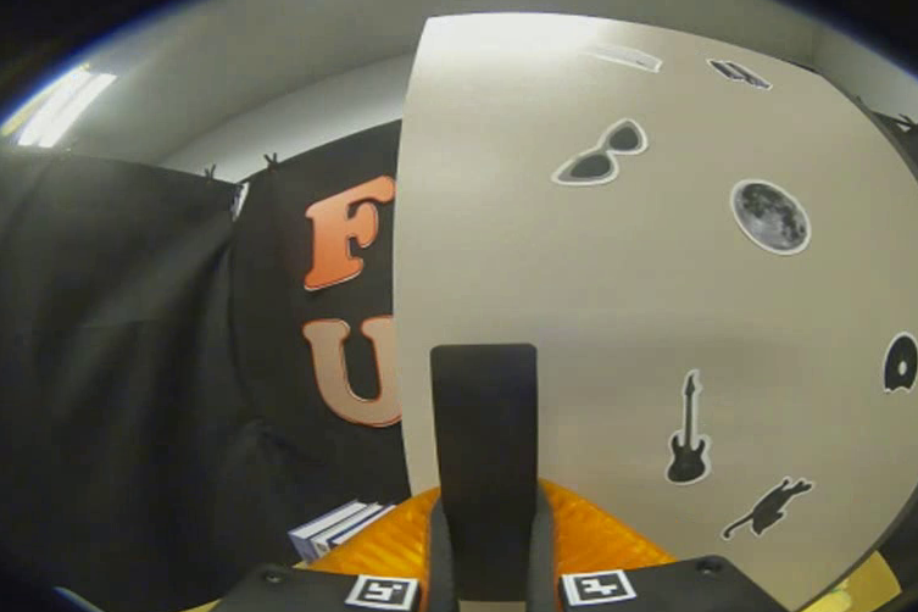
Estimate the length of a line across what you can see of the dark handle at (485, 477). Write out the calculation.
Physical size ≈ 3.2 cm
Edge pixels: (439, 478), (536, 477)
Size in the image = √((536 − 439)² + (478 − 477)²) = 97 px
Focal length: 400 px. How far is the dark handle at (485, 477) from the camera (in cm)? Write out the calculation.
Distance from the camera = focal length × physical size / size in the image = 400 × 3.2 / 97 = 13.2 cm
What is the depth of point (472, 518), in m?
0.126
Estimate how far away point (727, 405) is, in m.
0.167
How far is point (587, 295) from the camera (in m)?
0.170
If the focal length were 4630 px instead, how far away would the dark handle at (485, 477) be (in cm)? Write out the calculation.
Distance from the camera = focal length × physical size / size in the image = 4630 × 3.2 / 97 = 152.7 cm
